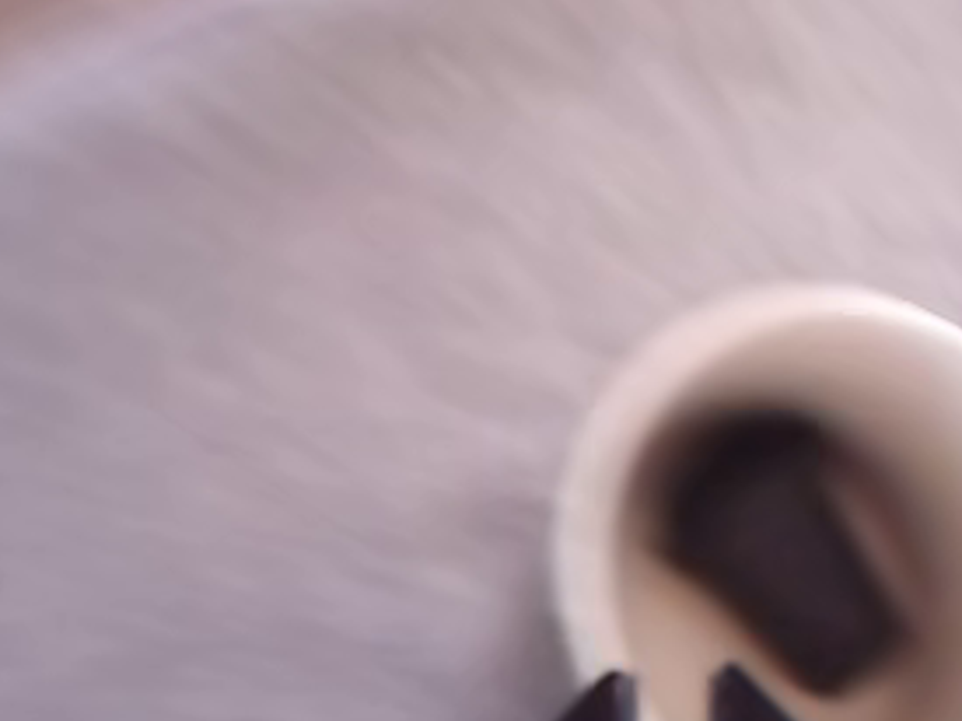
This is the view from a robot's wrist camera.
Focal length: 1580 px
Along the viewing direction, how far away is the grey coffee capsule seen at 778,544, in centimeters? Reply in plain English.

The range from the camera to the grey coffee capsule seen at 778,544 is 30 cm.

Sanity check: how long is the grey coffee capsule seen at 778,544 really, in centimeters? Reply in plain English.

The estimate for the length of the grey coffee capsule seen at 778,544 is 5 cm.

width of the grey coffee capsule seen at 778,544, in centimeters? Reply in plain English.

Width-wise, the grey coffee capsule seen at 778,544 comes in at 3 cm.

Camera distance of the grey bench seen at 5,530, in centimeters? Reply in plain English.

The z-distance from the camera to the grey bench seen at 5,530 is 28 cm.

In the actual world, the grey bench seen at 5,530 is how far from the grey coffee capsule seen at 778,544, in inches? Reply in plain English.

Going straight from the grey bench seen at 5,530 to the grey coffee capsule seen at 778,544 covers 6 in.

